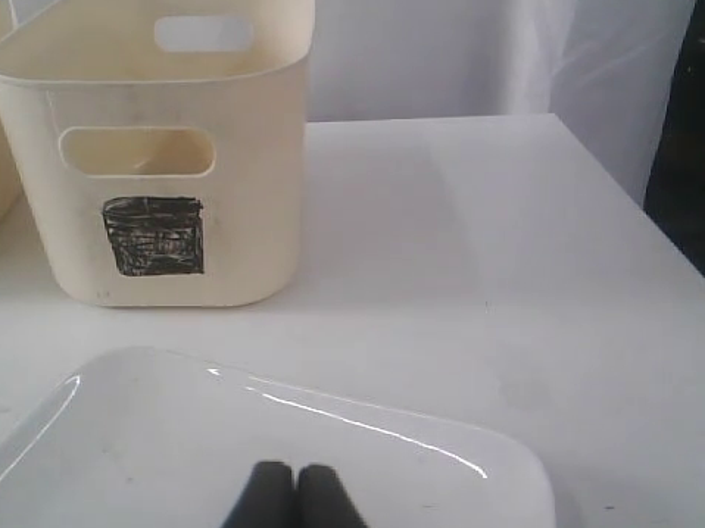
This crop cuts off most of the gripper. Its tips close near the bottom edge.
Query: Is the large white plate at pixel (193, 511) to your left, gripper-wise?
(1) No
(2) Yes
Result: 2
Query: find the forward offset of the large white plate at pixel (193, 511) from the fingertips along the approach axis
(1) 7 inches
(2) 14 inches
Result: 1
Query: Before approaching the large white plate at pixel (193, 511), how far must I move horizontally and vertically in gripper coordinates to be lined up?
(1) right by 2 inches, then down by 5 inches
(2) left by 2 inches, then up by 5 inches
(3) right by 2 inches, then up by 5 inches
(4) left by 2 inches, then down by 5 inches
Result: 4
